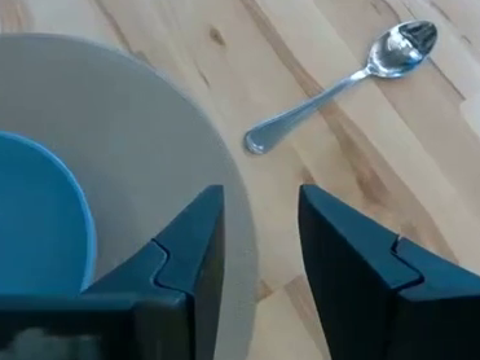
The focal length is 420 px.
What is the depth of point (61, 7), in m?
0.371
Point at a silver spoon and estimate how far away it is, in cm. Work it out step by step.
Position in the image: (337, 88)
Edge pixels: (255, 155), (434, 25)
Apparent size = √((434 - 255)² + (155 - 25)²) = 221 px
Real size ≈ 18.0 cm
Depth = focal length · real size / apparent size = 420 · 18.0 / 221 = 34.2 cm
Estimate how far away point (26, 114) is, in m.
0.338
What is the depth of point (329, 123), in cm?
33.7
